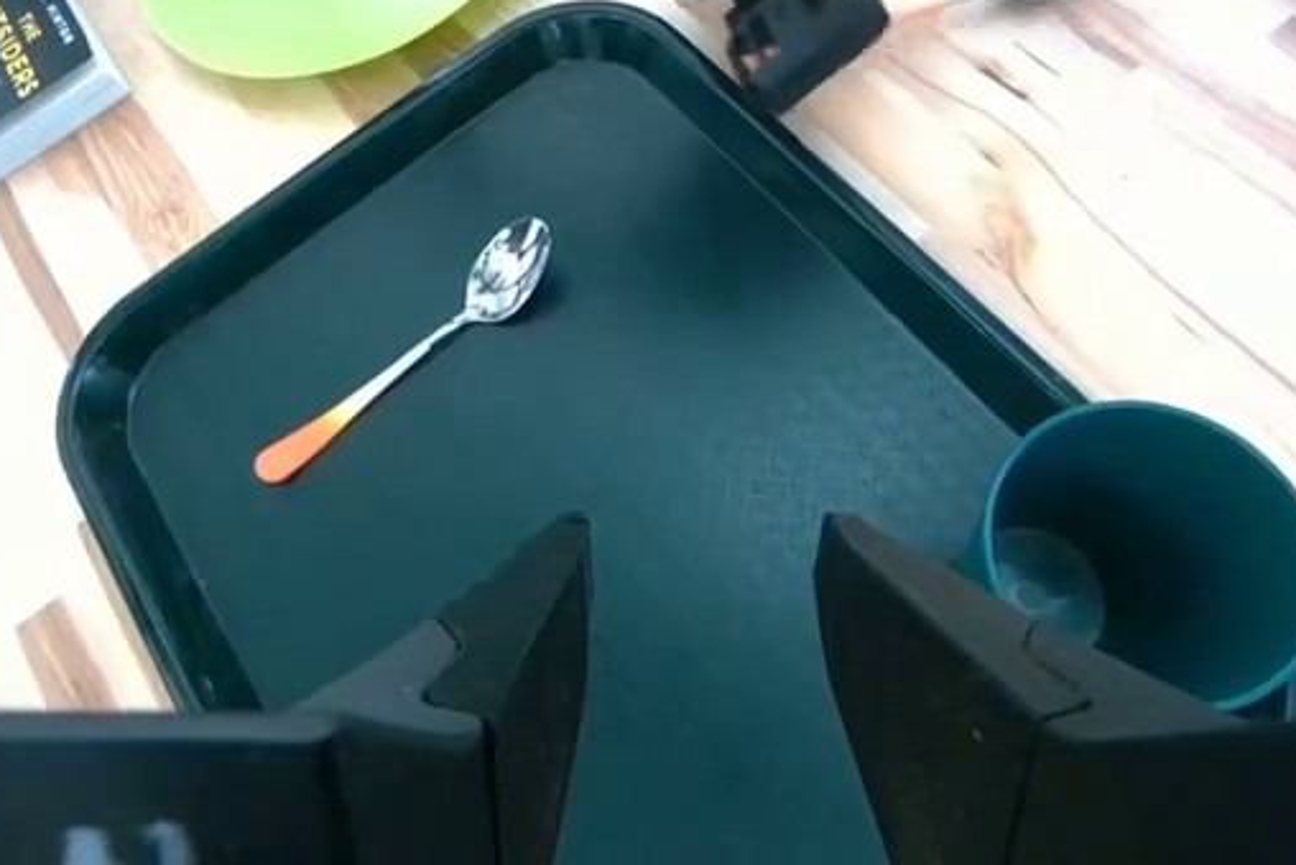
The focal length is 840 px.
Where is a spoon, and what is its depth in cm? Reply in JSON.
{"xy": [511, 261], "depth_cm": 39.6}
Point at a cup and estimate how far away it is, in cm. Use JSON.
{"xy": [1146, 542], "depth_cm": 28.2}
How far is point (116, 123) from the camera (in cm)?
47.8
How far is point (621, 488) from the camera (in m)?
0.356
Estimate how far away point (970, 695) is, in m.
0.066
